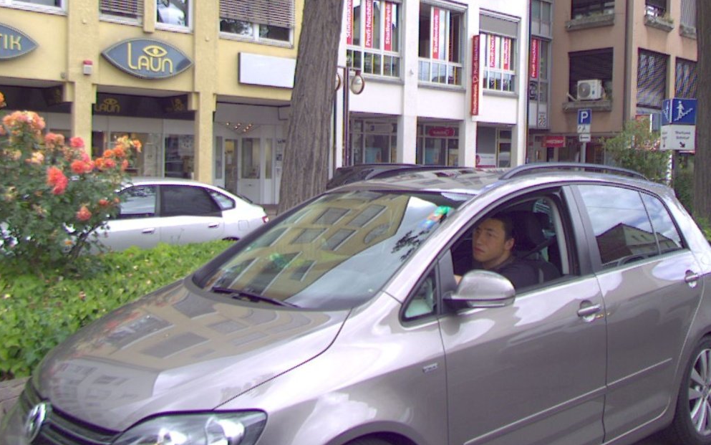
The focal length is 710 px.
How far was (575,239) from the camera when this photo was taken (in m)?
3.52

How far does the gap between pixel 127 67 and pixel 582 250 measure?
15769mm

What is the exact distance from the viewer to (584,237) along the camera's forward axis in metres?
3.50

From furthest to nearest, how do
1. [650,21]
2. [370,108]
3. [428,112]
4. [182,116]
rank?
[650,21]
[428,112]
[370,108]
[182,116]

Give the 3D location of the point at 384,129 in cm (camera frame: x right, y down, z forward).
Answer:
(105, -314, 2466)

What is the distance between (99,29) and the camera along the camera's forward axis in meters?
16.9

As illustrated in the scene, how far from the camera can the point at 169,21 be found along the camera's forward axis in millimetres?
18026

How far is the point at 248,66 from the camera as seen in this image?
63.8 feet

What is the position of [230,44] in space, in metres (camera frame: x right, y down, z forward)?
(-3.39, -4.68, 19.24)

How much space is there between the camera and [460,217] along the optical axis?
9.96 ft

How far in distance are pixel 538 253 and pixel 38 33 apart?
50.5 feet

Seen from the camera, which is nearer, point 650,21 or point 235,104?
point 235,104

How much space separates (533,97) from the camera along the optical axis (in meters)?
30.1

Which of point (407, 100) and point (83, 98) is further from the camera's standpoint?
point (407, 100)

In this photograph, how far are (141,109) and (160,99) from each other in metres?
0.61

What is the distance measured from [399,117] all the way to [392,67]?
5.47 ft

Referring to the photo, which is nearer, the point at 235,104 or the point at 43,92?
the point at 43,92

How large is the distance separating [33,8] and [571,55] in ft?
72.3

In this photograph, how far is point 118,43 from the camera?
17.0 m

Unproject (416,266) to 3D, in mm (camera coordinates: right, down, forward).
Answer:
(379, 257, 4403)

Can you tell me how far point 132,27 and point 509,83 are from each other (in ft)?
50.2

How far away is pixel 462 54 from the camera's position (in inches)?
1003

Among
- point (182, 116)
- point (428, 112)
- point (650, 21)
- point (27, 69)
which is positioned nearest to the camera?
point (27, 69)
